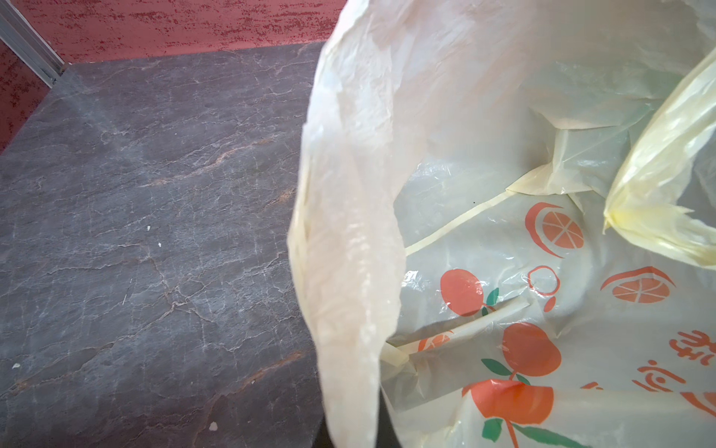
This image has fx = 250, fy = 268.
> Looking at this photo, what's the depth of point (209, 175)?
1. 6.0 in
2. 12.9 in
2
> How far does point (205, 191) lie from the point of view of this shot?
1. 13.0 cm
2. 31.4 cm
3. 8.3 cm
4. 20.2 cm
2
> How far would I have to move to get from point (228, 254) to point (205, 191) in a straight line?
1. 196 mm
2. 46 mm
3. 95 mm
3
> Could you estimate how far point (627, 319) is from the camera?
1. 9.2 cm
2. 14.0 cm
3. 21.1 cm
3
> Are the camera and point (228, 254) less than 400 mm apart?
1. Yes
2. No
1
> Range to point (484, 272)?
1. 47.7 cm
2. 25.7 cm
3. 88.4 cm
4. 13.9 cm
2
